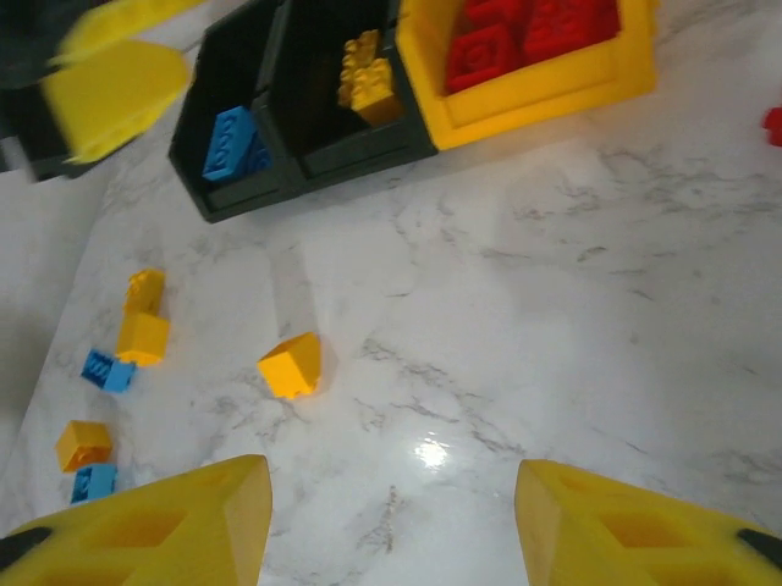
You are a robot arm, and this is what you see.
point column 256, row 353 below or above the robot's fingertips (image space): above
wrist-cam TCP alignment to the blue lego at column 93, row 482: left: 26 cm; down: 25 cm
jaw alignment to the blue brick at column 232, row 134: left: 14 cm; up: 3 cm
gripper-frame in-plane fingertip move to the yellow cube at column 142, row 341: left: 24 cm; down: 15 cm
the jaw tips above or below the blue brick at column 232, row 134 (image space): below
